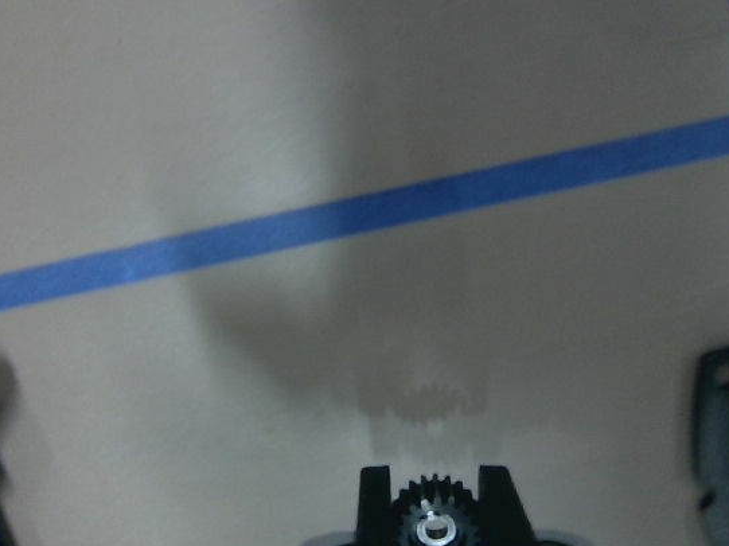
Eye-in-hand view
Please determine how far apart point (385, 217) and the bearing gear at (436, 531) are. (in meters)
Roughly 0.079 m
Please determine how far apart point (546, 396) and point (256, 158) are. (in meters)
Roughly 0.101 m
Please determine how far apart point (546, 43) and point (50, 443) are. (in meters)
Roughly 0.170 m
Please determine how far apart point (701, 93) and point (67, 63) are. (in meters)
Roughly 0.153 m
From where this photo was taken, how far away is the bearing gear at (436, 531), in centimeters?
Roughly 15.0 cm
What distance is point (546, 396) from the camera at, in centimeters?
Roughly 17.2 cm
